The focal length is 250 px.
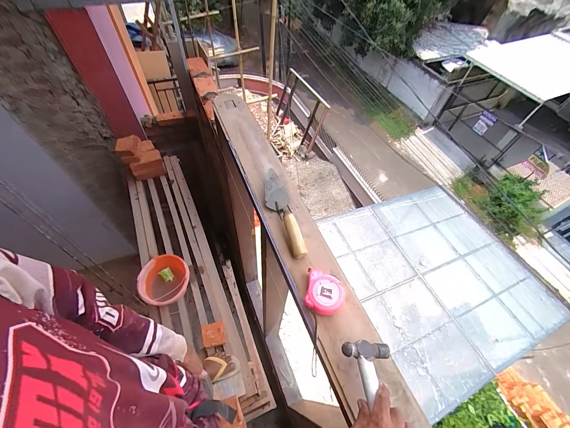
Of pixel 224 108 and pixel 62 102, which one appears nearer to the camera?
pixel 224 108

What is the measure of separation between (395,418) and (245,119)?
913mm

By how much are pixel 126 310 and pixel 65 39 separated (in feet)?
5.71

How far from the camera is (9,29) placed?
1.32 m

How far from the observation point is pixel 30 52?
1423mm

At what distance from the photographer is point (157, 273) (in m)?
1.38

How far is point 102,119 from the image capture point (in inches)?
73.34

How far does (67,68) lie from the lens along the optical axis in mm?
1537

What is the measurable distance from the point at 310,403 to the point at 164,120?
274.4cm

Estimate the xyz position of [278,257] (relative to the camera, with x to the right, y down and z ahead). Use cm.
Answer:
(-1.8, 10.8, 63.1)

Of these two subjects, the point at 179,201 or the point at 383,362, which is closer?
the point at 383,362

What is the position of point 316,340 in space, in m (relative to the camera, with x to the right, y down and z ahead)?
(0.066, 0.266, 0.535)

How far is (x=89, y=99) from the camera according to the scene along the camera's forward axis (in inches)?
67.89

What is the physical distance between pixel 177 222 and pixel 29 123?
1.13 meters

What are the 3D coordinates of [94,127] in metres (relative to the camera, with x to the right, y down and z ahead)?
(-1.417, -0.641, 1.889)

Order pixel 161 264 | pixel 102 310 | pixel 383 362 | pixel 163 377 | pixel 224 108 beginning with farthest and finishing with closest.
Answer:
pixel 161 264 → pixel 224 108 → pixel 383 362 → pixel 102 310 → pixel 163 377

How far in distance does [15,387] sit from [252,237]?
188.0 cm

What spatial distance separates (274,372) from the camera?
2.41 metres

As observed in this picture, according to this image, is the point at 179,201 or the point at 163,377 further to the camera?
the point at 179,201

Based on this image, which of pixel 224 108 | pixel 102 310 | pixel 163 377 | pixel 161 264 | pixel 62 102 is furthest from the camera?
pixel 62 102

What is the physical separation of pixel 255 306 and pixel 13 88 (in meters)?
2.46

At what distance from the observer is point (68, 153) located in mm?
1992

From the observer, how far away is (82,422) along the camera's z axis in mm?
178
